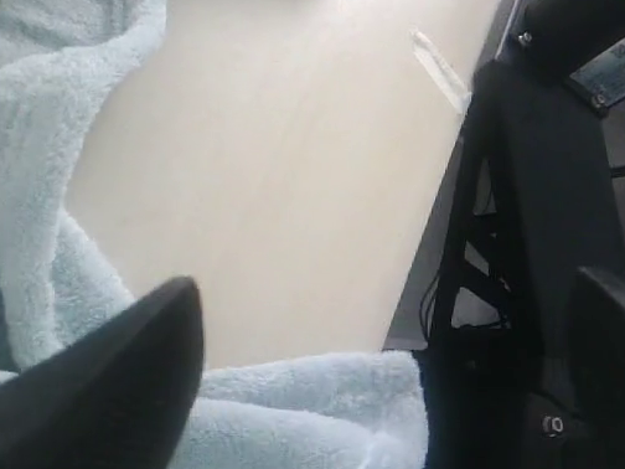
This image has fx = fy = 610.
What horizontal-and-vertical displacement aligns the gripper with the towel at x=290, y=434, in cm? The offset is 3.7 centimeters left and 9.7 centimeters down.
I want to know how far the towel at x=290, y=434 is from the camera. Report lengths in cm. 22.9 centimeters.
